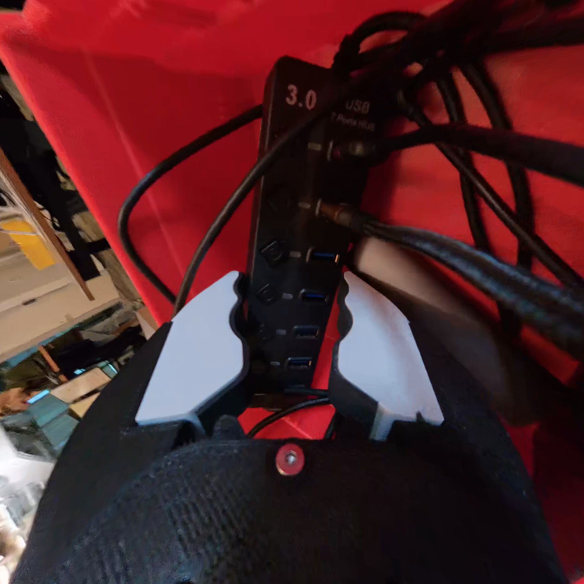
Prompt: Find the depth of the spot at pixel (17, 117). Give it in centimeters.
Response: 101.1 centimeters

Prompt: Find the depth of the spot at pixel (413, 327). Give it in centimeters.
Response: 9.0 centimeters

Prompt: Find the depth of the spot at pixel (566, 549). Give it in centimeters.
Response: 7.6 centimeters

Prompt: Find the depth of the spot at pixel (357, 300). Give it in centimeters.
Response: 10.3 centimeters

